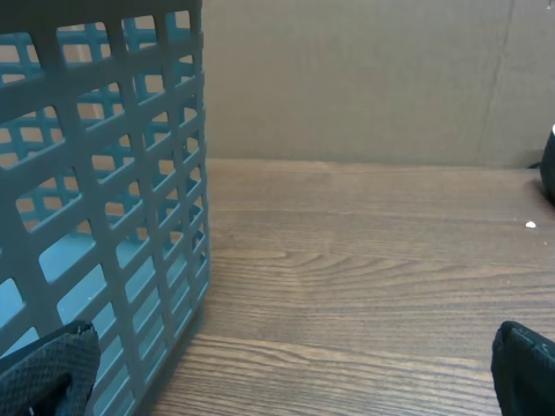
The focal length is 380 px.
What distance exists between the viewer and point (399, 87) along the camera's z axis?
0.55m

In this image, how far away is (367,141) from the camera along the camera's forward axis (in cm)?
60.1

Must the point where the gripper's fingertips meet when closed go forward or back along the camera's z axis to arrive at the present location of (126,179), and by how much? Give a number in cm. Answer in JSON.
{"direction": "forward", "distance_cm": 7.9}

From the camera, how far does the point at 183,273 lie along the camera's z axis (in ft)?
0.81

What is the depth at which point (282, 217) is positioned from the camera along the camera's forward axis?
475 millimetres

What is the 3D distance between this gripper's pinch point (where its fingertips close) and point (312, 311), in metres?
0.25

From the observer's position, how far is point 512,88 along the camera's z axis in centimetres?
51.8

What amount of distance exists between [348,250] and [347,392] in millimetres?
170

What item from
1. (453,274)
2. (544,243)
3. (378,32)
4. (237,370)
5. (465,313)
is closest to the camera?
(237,370)

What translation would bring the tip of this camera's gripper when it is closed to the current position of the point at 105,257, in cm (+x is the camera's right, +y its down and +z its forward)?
(-7.8, -1.2, 7.2)

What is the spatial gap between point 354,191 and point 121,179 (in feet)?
1.31

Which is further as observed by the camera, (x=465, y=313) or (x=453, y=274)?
(x=453, y=274)

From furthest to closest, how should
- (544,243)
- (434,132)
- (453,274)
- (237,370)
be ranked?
(434,132)
(544,243)
(453,274)
(237,370)

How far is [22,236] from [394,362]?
0.26 meters

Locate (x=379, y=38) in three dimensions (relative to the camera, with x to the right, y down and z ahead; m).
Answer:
(0.146, -0.241, 0.528)

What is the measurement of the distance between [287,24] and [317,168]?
21.6 centimetres

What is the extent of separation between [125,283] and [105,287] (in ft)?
0.05

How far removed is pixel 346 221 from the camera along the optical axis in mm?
458

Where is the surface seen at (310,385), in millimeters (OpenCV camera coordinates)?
(24, 129, 271)

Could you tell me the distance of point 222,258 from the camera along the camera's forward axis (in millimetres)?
409

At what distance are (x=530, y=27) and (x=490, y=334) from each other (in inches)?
21.87

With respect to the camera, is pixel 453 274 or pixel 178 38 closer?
pixel 178 38

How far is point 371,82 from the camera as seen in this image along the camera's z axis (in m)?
0.56

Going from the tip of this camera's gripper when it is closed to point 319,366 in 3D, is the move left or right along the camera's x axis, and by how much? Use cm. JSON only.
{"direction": "right", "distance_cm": 3.0}

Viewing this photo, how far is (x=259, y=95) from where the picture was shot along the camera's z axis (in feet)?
1.99

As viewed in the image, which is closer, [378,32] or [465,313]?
[465,313]

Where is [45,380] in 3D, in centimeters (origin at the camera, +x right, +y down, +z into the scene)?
(-4.4, 3.3, 7.2)
